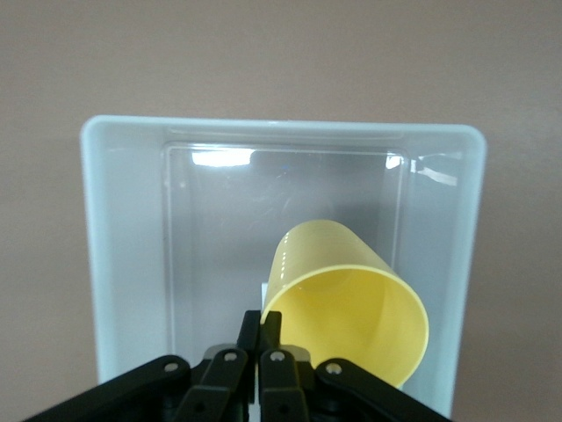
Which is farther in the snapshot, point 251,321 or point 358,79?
point 358,79

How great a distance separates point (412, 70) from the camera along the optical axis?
29.2 centimetres

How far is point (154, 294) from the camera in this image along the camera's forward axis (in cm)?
31.4

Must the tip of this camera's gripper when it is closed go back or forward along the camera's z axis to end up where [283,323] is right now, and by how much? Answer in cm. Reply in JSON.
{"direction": "forward", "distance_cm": 3.7}

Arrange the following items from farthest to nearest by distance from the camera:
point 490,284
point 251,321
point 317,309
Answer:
point 490,284 → point 317,309 → point 251,321

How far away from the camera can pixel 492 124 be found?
29.6cm

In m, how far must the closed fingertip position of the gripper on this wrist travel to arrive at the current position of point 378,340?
0.063

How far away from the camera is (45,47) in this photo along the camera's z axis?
29.6 centimetres

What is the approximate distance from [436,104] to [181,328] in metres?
0.315

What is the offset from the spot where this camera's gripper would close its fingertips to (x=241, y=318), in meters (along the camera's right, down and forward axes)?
(-0.030, 0.038, 0.165)

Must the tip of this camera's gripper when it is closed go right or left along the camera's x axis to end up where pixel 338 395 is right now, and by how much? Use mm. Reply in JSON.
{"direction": "right", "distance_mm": 27}

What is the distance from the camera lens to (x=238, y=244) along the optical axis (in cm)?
31.8

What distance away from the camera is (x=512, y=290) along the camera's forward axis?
318 mm

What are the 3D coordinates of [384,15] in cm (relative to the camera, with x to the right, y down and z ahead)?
(8.5, -16.9, 28.6)

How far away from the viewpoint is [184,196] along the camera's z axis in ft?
1.026

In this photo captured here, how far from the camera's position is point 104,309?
23.3cm

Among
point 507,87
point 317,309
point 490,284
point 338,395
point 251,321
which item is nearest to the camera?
point 338,395

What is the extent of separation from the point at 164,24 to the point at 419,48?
8.65 inches

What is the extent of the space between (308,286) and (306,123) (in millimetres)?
114

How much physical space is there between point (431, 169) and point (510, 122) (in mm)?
78

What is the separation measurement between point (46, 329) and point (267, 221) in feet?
0.807

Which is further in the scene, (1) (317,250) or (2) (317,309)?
(2) (317,309)

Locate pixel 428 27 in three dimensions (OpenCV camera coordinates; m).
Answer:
(0.123, -0.159, 0.286)

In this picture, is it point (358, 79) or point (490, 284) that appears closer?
point (358, 79)

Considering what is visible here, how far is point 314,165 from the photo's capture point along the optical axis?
12.03 inches

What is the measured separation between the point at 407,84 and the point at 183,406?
11.58 inches

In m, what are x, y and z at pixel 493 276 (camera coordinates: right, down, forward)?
(0.196, 0.058, 0.316)
